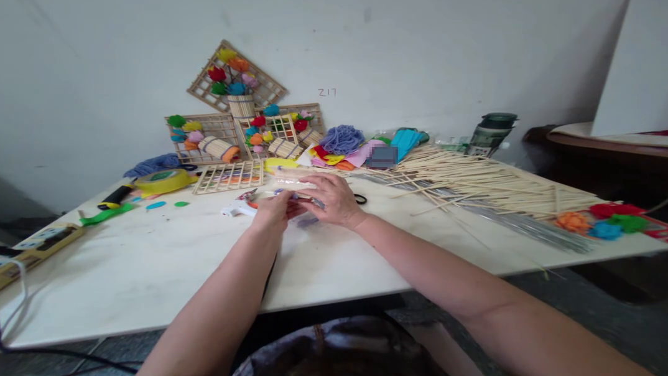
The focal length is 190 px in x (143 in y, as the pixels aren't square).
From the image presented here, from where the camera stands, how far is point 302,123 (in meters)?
0.664

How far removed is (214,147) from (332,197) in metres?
0.551

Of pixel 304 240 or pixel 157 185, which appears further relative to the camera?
pixel 157 185

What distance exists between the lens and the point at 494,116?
57.6 centimetres

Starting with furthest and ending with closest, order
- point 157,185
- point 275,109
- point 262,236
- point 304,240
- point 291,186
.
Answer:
1. point 275,109
2. point 157,185
3. point 291,186
4. point 304,240
5. point 262,236

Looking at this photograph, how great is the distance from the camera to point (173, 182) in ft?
1.683

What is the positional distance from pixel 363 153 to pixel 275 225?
0.475m

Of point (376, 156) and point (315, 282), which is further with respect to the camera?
point (376, 156)

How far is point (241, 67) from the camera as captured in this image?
1.728 feet

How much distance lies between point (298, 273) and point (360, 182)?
33.6 cm

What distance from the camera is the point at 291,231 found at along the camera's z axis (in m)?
0.368

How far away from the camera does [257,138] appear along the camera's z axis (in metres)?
0.587

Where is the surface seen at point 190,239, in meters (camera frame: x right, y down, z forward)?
(-0.280, 0.133, 0.355)

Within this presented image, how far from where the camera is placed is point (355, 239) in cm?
35.6

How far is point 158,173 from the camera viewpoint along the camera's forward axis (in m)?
0.540

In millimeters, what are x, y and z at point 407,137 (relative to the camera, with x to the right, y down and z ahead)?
(255, -235, 716)

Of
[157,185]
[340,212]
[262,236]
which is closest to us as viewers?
[262,236]

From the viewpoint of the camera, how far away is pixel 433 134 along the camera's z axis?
77.8 centimetres

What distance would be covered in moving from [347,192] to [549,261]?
1.070 feet

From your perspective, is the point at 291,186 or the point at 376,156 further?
the point at 376,156

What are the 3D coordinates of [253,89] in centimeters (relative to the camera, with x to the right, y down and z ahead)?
(-26.9, -43.4, 61.8)

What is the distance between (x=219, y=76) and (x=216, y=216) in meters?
0.531

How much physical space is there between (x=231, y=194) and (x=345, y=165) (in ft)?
1.125
